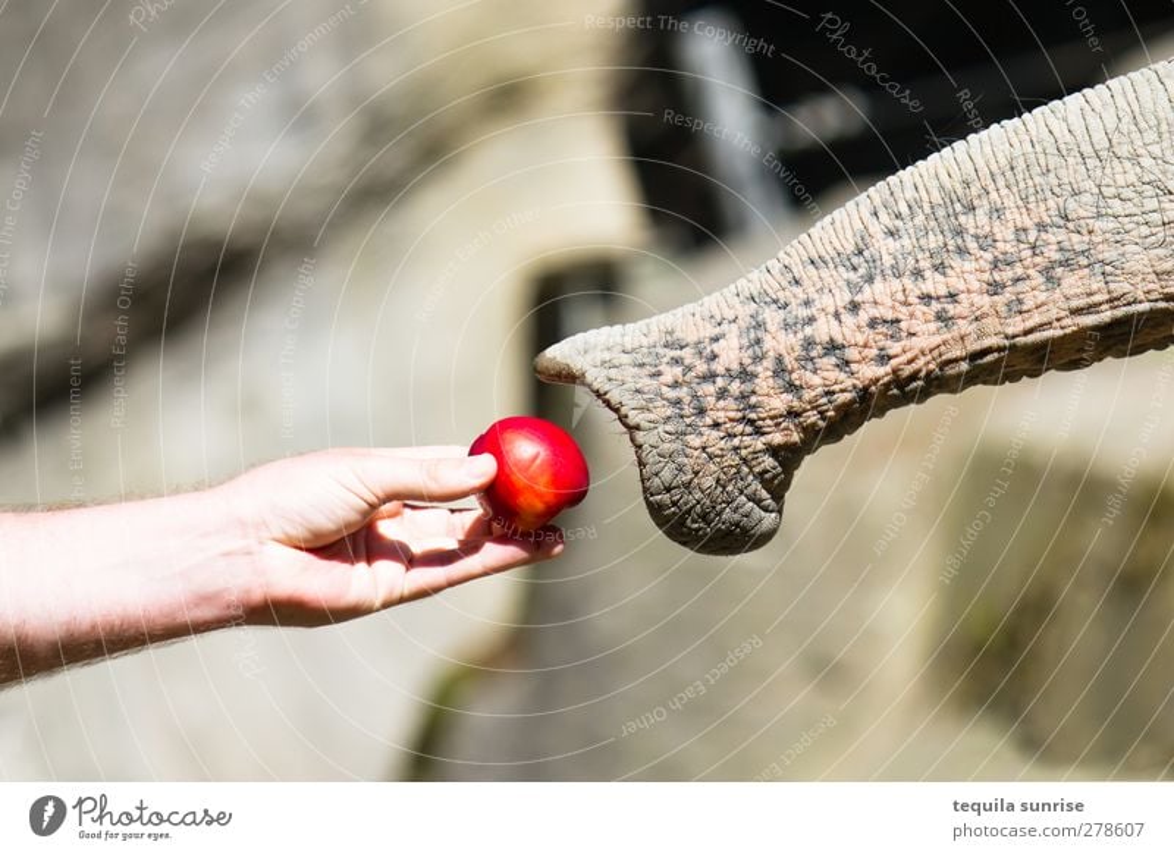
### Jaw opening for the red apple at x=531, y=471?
60 mm.

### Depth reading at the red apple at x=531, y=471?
997 mm.

